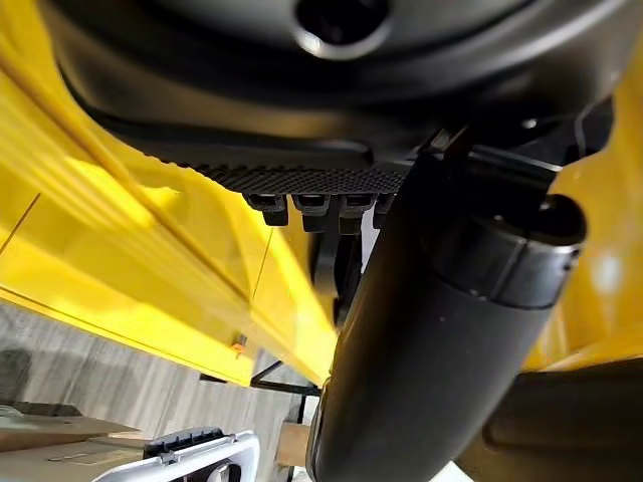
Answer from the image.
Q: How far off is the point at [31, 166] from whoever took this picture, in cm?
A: About 13.3 centimetres
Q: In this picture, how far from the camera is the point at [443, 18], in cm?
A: About 3.8 centimetres
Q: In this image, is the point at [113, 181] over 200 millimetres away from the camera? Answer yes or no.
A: No
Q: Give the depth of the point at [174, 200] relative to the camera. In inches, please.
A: About 7.4 inches
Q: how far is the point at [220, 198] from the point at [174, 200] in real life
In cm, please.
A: About 4.0 centimetres
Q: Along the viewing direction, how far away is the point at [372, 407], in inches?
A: About 2.7 inches
